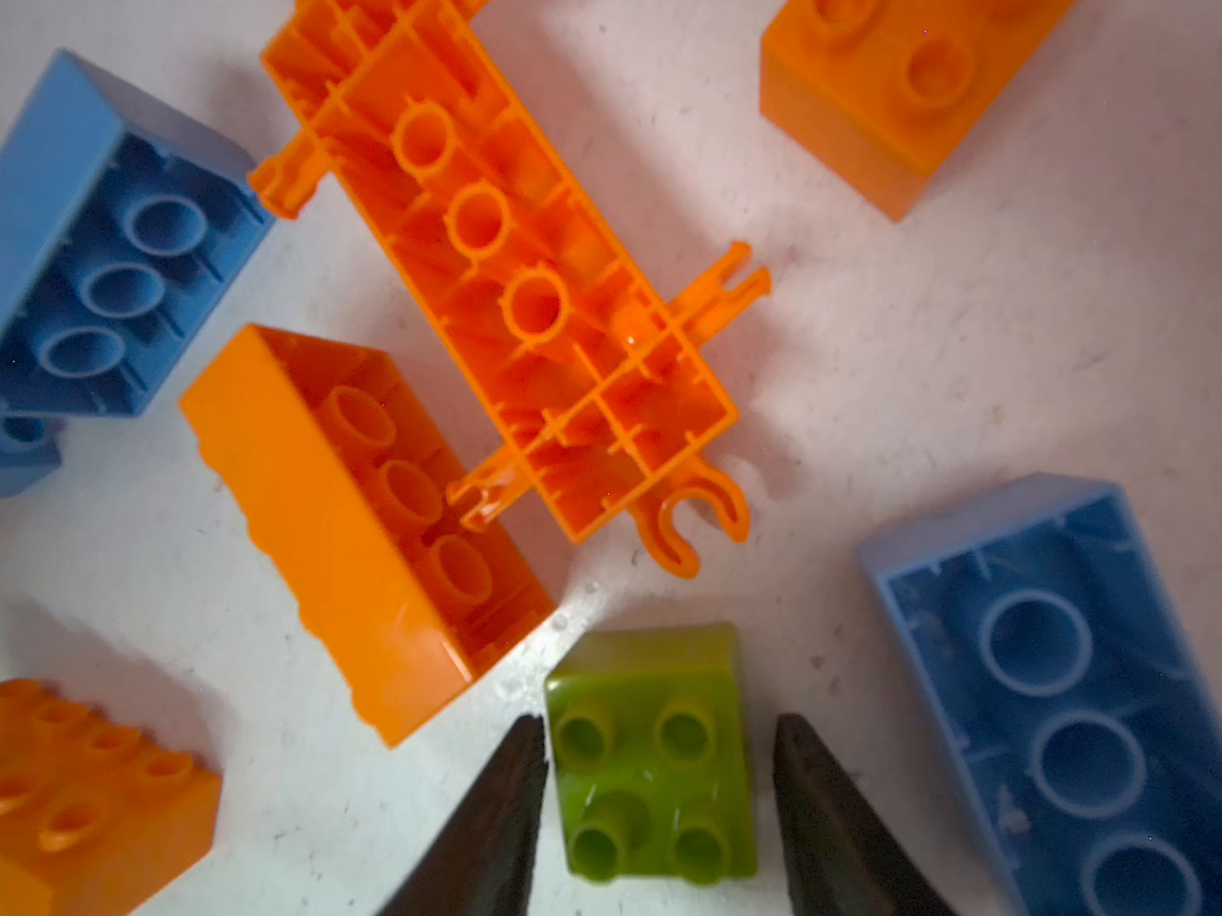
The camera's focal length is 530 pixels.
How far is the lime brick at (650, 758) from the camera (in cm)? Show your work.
Actual size: about 3.0 cm
Endpoints: (556, 767), (746, 749)
Apparent size = sqrt((746 - 556)^2 + (767 - 749)^2) = 191 px
Distance from the camera = focal length * actual size / apparent size = 530 * 3.0 / 191 = 8.3 cm
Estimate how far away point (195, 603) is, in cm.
12.5
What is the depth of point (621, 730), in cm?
8.3
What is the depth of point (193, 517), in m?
0.125
